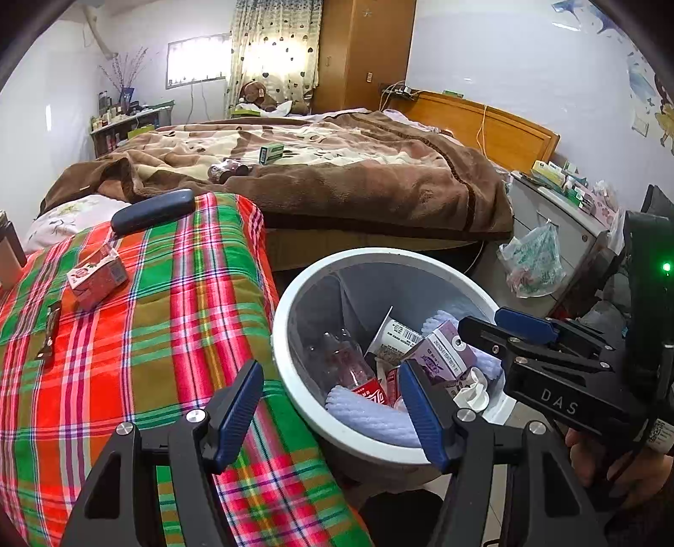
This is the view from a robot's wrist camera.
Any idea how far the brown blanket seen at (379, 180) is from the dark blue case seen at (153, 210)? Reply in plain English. Estimated: 55.2 centimeters.
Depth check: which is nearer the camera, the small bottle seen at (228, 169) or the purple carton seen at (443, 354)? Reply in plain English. The purple carton is closest.
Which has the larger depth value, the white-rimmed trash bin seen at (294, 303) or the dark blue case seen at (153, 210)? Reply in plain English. Probably the dark blue case.
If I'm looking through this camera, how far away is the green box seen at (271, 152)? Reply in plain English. Estimated at 75.8 centimeters.
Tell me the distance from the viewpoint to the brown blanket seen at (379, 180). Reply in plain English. Depth: 67.7 centimeters.
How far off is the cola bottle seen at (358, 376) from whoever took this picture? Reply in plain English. The camera is 24.4 centimeters from the cola bottle seen at (358, 376).
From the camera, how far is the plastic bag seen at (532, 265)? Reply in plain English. 70.3 centimeters.
